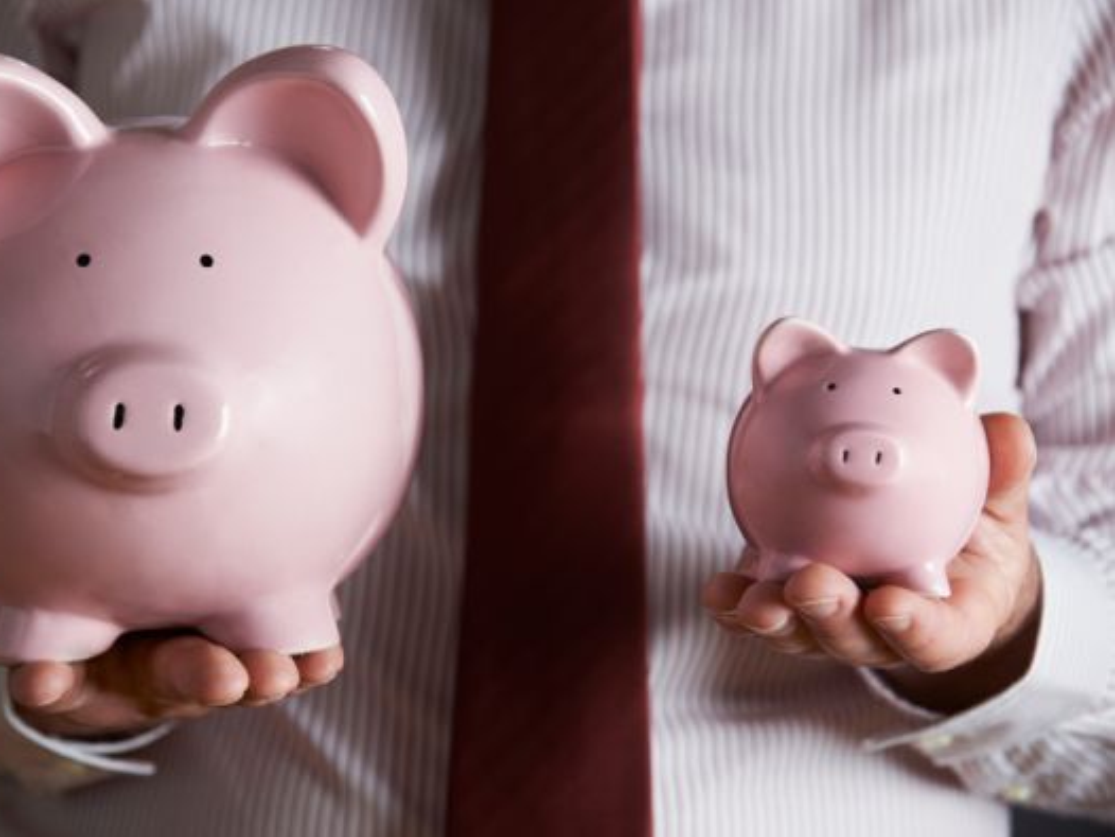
Estimate the distance that separates the large pink piggy bank located at [149, 348] and point [427, 174]. Answer in a sentence. -> Going straight from the large pink piggy bank located at [149, 348] to point [427, 174] covers 220 mm.
Depth of the large pink piggy bank located at [149, 348] from the viewer? Answer in a sentence. -> The range from the camera to the large pink piggy bank located at [149, 348] is 651 mm.
How far off is point [276, 429] from whoever took this picture? Tell me briefly. -> Looking through the camera, point [276, 429] is about 666 mm away.
Estimate the camera's range to point [308, 321]. Tell me briefly. -> From the lens, point [308, 321] is about 671 mm away.
From the camera's point of view, is point [427, 174] or point [109, 297] farther away? Answer in a sentence. -> From the camera's viewpoint, the farther of point [109, 297] and point [427, 174] is point [427, 174].
For the log: distance between point [308, 321] and point [276, 429]? Tell me briefly. -> Point [308, 321] and point [276, 429] sit about 30 mm from each other.
